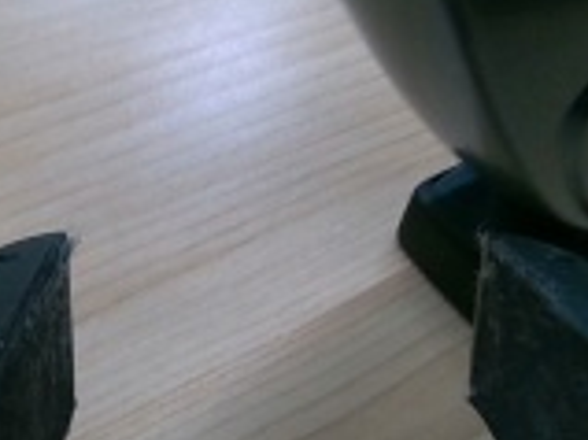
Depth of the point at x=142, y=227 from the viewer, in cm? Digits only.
19.3
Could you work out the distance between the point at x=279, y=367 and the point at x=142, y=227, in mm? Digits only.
50
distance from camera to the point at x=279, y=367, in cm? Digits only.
16.9
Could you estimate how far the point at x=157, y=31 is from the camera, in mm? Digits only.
254
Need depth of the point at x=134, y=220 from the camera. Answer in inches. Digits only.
7.6
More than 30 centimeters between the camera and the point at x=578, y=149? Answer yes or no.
no
